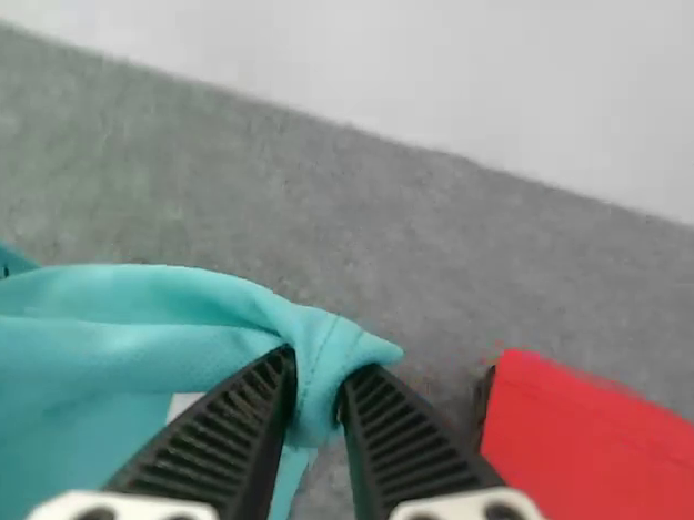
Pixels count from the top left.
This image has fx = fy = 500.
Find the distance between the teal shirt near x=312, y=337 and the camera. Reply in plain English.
The range from the camera to the teal shirt near x=312, y=337 is 126 mm.
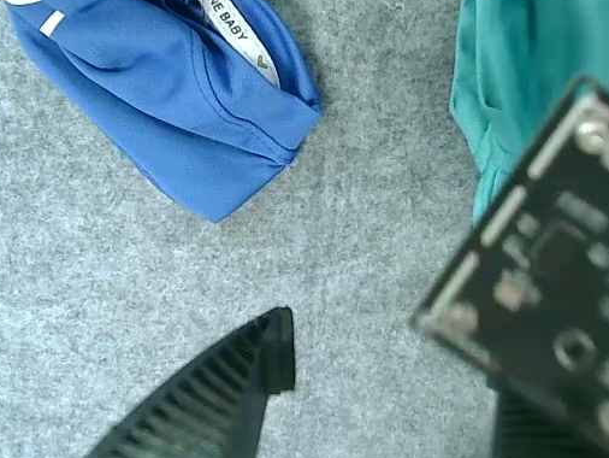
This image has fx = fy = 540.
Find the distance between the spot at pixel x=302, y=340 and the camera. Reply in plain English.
The range from the camera to the spot at pixel x=302, y=340 is 229 mm.
